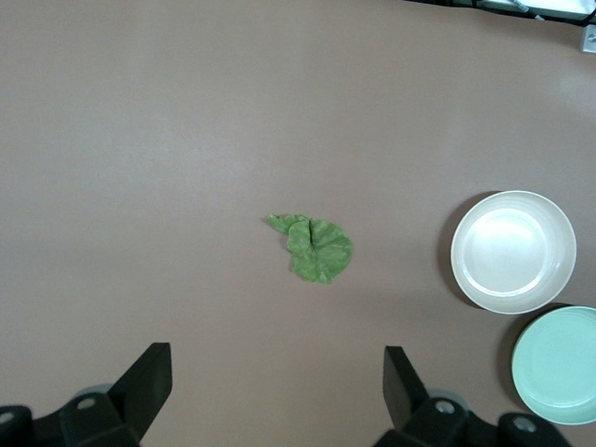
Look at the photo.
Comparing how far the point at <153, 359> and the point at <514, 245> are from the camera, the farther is the point at <514, 245>.
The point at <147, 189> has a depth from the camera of 58.4cm.
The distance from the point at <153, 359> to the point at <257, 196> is 46.2cm.
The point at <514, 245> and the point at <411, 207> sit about 18.2cm from each other.
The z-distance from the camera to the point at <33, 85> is 57.1cm.
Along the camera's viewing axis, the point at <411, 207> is 58.7cm out.
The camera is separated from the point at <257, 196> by 58.5cm.
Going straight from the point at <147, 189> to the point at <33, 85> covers 24.3cm.
